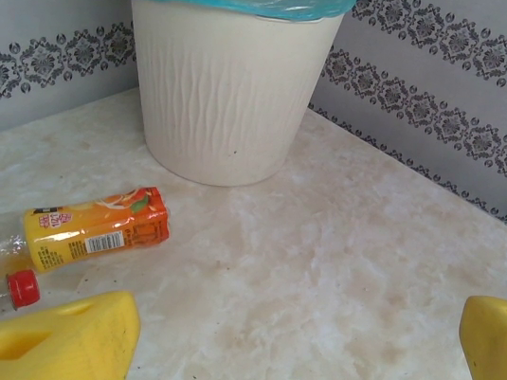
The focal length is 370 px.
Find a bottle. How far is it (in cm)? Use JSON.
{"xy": [47, 239], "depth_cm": 33.4}
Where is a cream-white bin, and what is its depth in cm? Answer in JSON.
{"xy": [228, 78], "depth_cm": 39.2}
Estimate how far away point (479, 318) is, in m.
0.086
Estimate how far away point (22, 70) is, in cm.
48.5
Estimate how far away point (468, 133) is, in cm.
65.2
